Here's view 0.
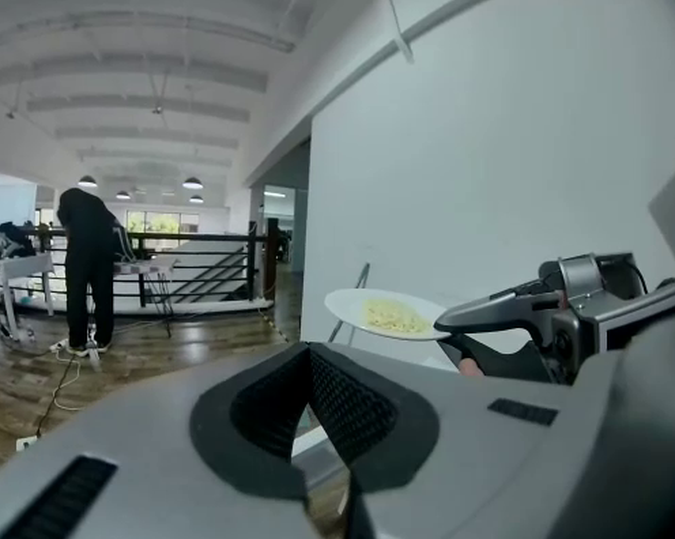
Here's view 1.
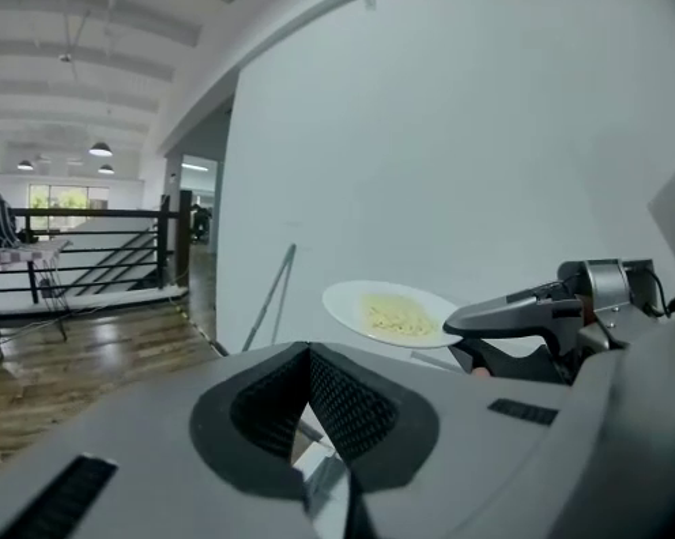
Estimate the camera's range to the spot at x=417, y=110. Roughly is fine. ~0.5 meters.
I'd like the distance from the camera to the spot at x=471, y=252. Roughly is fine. ~0.5 meters.
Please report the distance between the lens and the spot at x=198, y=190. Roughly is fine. ~3.5 meters.
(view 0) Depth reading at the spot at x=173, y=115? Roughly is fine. ~2.6 meters.
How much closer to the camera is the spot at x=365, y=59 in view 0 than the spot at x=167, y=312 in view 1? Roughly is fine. 0.8 meters.
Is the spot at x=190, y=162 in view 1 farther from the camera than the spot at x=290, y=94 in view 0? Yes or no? Yes.
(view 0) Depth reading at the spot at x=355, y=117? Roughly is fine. ~1.1 meters.
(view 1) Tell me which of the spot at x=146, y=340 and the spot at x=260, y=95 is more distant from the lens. The spot at x=146, y=340.
